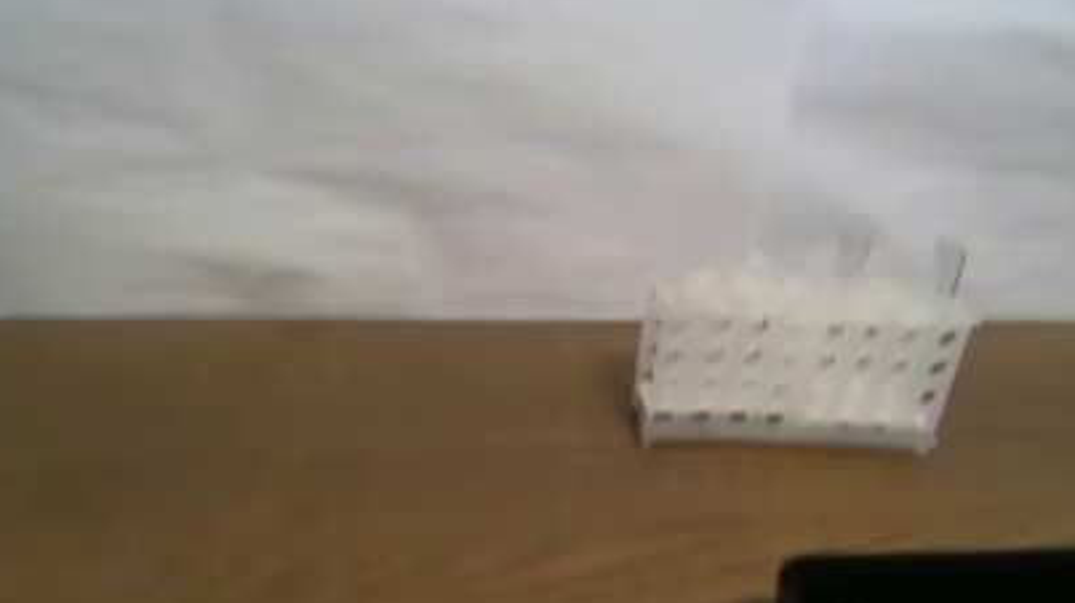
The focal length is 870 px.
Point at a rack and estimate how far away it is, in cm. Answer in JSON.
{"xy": [801, 358], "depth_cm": 49.5}
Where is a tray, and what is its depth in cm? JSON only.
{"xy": [1025, 593], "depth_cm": 38.4}
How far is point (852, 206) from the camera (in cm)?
64.4
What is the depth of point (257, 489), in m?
0.46
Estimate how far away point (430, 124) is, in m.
0.58
